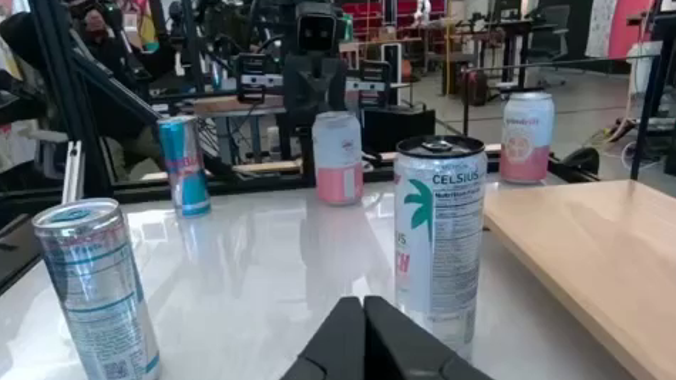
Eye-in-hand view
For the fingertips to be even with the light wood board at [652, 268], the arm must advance 22 centimeters.
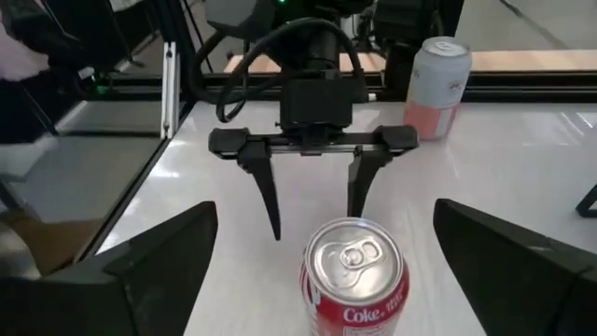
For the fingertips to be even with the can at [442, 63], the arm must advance 27 centimeters.
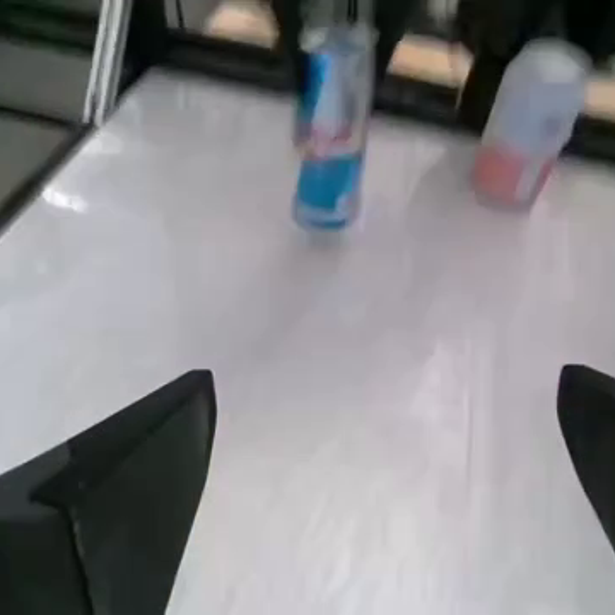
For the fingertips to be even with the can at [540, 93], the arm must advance 35 centimeters.
